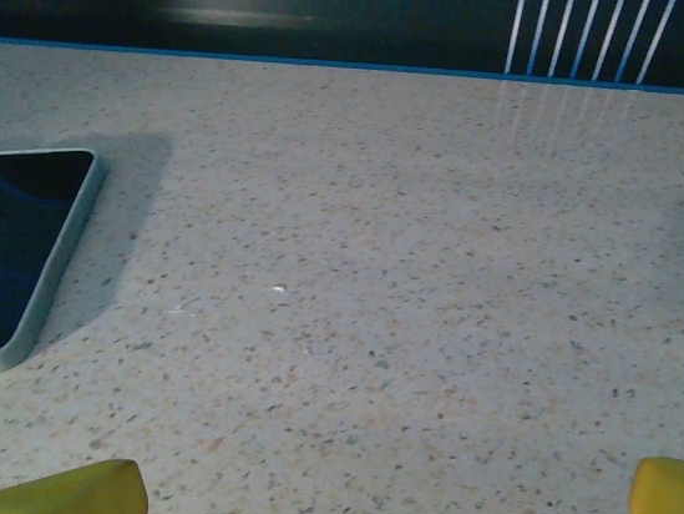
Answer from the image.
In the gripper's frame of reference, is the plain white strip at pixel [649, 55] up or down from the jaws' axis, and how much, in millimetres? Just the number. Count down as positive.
-80
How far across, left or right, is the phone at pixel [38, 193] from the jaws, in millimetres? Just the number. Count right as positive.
-185
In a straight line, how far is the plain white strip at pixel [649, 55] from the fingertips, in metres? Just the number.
0.439
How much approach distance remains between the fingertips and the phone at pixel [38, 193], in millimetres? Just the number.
189
